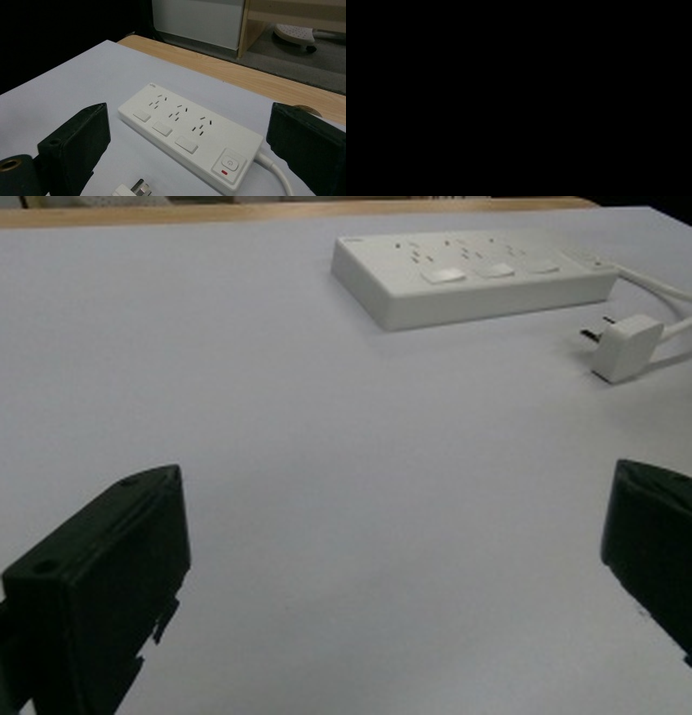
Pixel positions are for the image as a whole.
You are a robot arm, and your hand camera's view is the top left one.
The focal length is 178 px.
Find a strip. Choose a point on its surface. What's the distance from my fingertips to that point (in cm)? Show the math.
Where the fingertips would meet: pixel (186, 108), depth ≈ 11.2 cm
Strip: pixel (187, 135), depth ≈ 24.6 cm
Forward = object depth - fingertip depth = 24.6 - 11.2 = 13.4 cm
Right of the fingertips ≈ 1.2 cm
Down from the fingertips ≈ 4.5 cm
Straight-line distance = √(forward² + right² + down²) = √(13.4² + 1.2² + 4.5²) = 14.2 cm
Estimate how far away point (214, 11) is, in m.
1.377
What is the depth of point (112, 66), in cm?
44.8
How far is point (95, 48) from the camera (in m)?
0.533
